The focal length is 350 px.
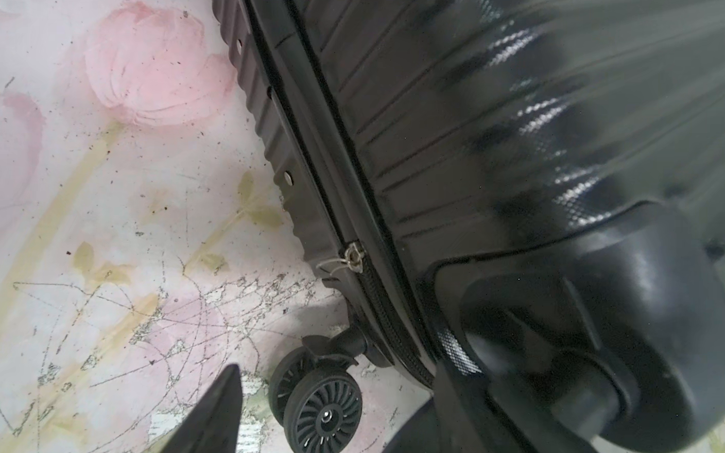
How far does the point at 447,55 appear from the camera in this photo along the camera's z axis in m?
0.091

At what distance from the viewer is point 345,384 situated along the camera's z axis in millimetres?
230

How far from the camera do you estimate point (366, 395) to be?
284 mm

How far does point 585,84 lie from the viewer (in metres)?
0.092

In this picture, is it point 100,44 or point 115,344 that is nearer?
point 115,344

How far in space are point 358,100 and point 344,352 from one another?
16.8 cm

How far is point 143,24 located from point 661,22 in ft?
1.059

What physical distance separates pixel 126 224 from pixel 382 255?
0.191m

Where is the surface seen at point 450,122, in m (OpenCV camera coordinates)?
(0.025, -0.028, 0.098)

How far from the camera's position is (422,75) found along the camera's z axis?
9.8 centimetres

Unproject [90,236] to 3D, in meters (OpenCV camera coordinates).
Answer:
(-0.181, 0.006, 0.219)

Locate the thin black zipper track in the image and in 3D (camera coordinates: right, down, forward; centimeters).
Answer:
[381,308], at (0.8, 3.4, 16.5)

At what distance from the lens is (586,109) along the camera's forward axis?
3.57 inches

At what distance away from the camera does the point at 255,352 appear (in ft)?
0.830

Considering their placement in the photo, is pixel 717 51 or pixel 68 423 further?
pixel 68 423

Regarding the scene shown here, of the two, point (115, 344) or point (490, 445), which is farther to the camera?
point (115, 344)

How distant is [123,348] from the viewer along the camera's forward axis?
0.716 feet

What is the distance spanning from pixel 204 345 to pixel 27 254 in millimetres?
121
